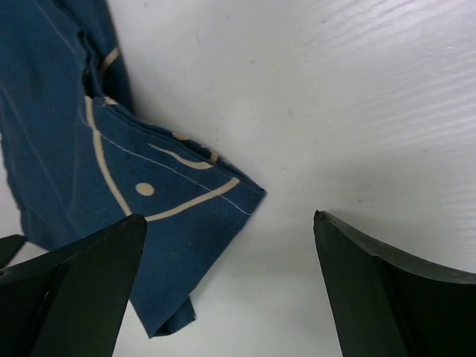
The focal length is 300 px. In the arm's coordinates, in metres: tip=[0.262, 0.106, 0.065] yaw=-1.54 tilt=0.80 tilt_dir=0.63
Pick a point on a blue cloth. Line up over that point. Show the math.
Blue cloth: at (86, 165)
Where the gripper would land: (263, 198)
Offset right in the image ≈ -0.111 m
Offset up in the image ≈ 0.018 m
Image right, in the arm's axes = (cos(yaw), sin(yaw)) = (cos(-1.54), sin(-1.54)) = (0.031, -1.000)
Image up, in the arm's axes = (-sin(yaw), cos(yaw)) = (1.000, 0.031)
Move = offset right * image right + offset up * image up = -0.111 * (0.031, -1.000) + 0.018 * (1.000, 0.031) = (0.015, 0.112) m
Goal = tip + move = (0.262, 0.106) + (0.015, 0.112) = (0.277, 0.218) m
Length of the move = sqrt(0.015^2 + 0.112^2) = 0.113 m
Lined up already (within 0.02 m)? 0.113 >= 0.02, so no
